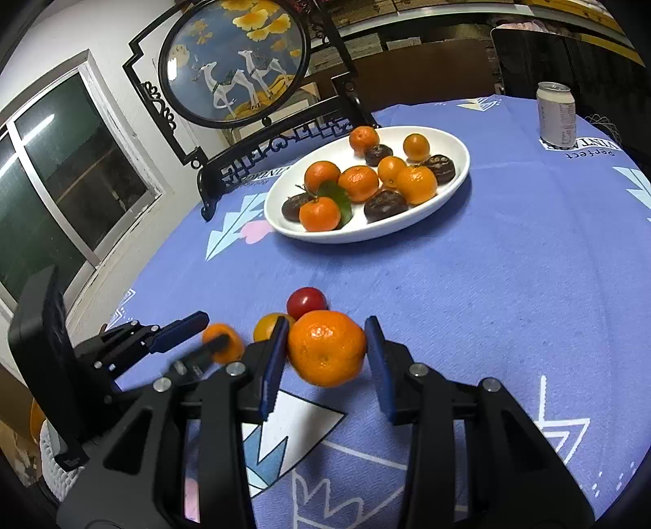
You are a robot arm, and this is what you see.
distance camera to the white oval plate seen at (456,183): 19.0 cm
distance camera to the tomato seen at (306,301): 18.6 cm
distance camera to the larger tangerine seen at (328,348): 10.2 cm
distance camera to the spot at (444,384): 6.8 cm
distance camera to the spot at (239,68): 35.0 cm
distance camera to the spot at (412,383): 7.3 cm
